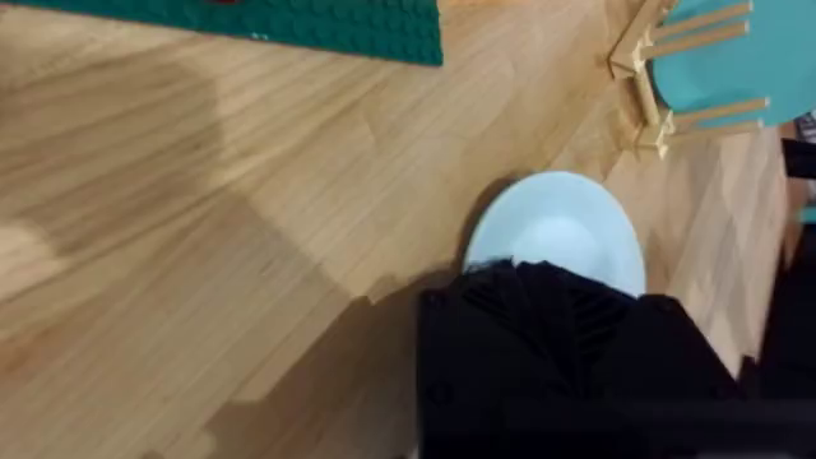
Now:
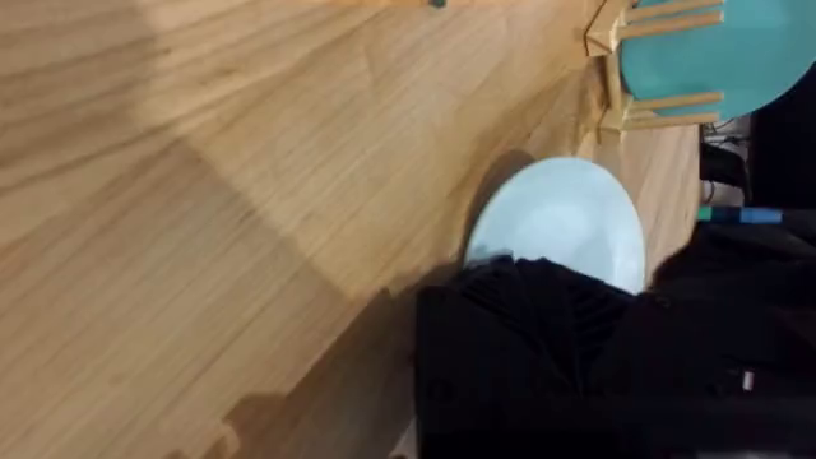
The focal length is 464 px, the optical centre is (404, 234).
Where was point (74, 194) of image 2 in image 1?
[132, 261]
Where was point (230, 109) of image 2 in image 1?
[248, 183]
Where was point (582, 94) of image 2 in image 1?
[610, 117]
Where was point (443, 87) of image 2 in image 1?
[447, 135]
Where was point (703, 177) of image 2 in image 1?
[800, 177]
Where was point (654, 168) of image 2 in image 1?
[719, 177]
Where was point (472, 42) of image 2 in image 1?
[476, 90]
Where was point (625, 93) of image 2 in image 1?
[662, 109]
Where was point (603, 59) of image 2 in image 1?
[632, 80]
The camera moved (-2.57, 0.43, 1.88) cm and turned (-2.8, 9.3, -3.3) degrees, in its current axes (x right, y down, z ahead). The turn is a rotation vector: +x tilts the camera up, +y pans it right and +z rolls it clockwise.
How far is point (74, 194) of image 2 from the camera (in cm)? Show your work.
Same point in image 1: (132, 261)
Lens distortion: small
Without the rotation = (132, 261) rotated by (2.8, -9.3, 3.3) degrees = (19, 220)
Shift in x = 19 - 74 = -55 px
Pixels from centre = 19 - 404 = -385 px
Depth = (focal length * move right - pixels from centre * move ahead) / shift = (464 * (-2.57) - (-385) * 1.88) / (-55) = (-1192.48 - (-723.8)) / (-55) = -468.68 / (-55) = 8.5 cm
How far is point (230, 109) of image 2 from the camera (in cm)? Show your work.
Same point in image 1: (248, 183)
Lens distortion: small
Without the rotation = (248, 183) rotated by (2.8, -9.3, 3.3) degrees = (161, 143)
Shift in x = 161 - 230 = -69 px
Pixels from centre = 161 - 404 = -243 px
Depth = (focal length * move right - pixels from centre * move ahead) / shift = (464 * (-2.57) - (-243) * 1.88) / (-69) = (-1192.48 - (-456.84)) / (-69) = -735.64 / (-69) = 10.7 cm
